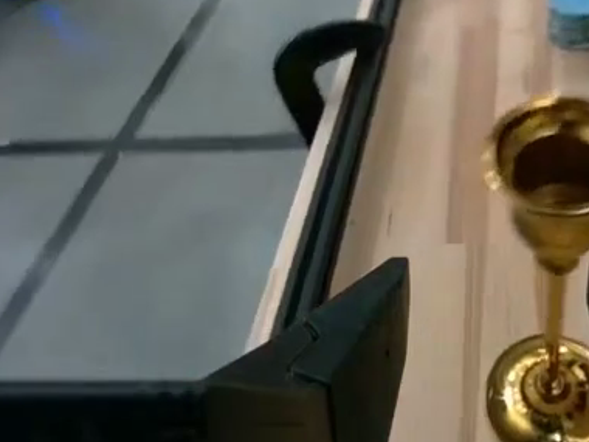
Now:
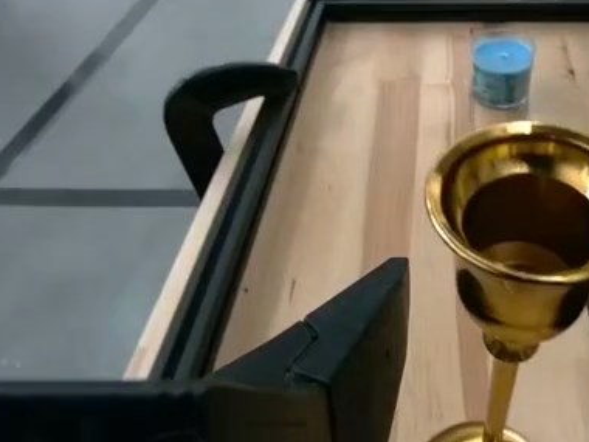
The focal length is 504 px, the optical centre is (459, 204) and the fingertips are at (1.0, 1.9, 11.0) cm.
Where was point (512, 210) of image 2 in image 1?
[548, 162]
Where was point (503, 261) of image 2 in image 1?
[543, 201]
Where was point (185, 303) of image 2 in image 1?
[305, 236]
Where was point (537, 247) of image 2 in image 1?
[573, 186]
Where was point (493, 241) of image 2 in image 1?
[539, 184]
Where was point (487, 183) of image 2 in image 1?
[528, 144]
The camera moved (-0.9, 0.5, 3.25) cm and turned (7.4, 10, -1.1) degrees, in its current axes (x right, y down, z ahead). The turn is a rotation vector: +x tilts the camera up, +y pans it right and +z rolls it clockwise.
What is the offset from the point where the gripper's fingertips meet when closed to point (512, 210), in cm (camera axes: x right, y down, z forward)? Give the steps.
In image 1: (548, 162)
Lens distortion: small
With the camera's turn undone = (548, 162) rotated by (-7.4, -10, 1.1) degrees = (459, 228)
Parallax in x = 459 − 512 = -53 px
Pixels from centre = 459 − 459 = 0 px
Depth = (focal length × move right − pixels from centre × move ahead) ÷ parallax = (504 × (-0.9) − 0 × 3.25) ÷ (-53) = (-453.6 − 0) ÷ (-53) = -453.6 ÷ (-53) = 8.6 cm
Right of the camera = (x − centre x) × depth ÷ focal length = (512 − 459) × 8.6 ÷ 504 = 0.9 cm
Down from the camera = (y − centre y) × depth ÷ focal length = (210 − 204) × 8.6 ÷ 504 = 0.1 cm
From the fingertips = (right, down, depth) − fingertips = (0.9, 0.1, 8.6) − (1.0, 1.9, 11.0) = (-0.1, -1.8, -2.4) cm
Would the fingertips close on that exact spot? no
